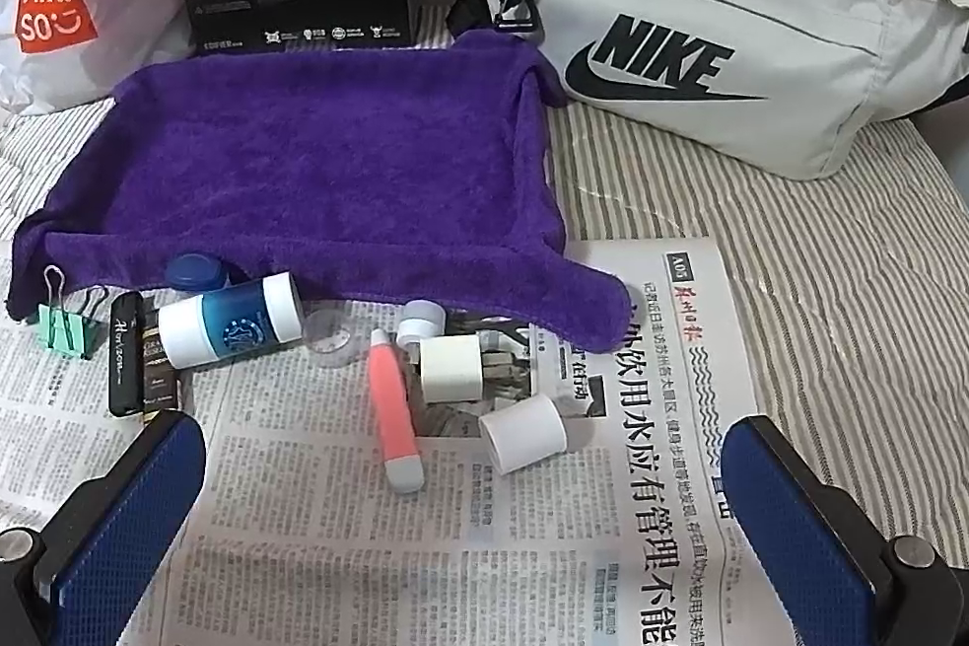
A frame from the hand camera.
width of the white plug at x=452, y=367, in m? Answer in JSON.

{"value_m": 0.029}

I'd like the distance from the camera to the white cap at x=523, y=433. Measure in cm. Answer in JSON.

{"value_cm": 25.2}

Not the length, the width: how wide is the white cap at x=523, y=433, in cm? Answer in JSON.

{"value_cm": 3.4}

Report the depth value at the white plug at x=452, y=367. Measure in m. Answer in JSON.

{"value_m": 0.276}

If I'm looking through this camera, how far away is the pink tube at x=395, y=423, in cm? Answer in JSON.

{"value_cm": 27.1}

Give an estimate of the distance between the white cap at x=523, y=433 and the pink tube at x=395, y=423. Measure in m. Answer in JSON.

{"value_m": 0.061}

